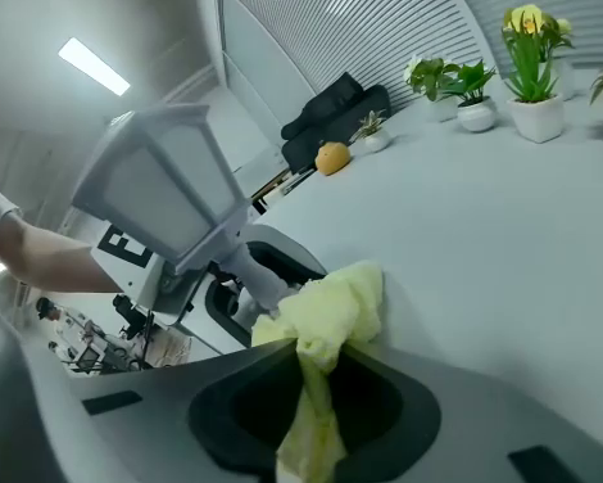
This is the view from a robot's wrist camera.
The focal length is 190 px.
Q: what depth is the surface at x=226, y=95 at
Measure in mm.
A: Around 2791 millimeters
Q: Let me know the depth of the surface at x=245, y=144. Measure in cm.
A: Around 310.5 centimeters
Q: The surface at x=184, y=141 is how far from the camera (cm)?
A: Around 6.7 centimeters
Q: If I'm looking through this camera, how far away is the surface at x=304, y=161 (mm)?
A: Around 1450 millimeters
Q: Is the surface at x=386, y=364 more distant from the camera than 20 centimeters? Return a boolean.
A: False
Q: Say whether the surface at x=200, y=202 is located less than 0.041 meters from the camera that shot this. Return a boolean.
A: False
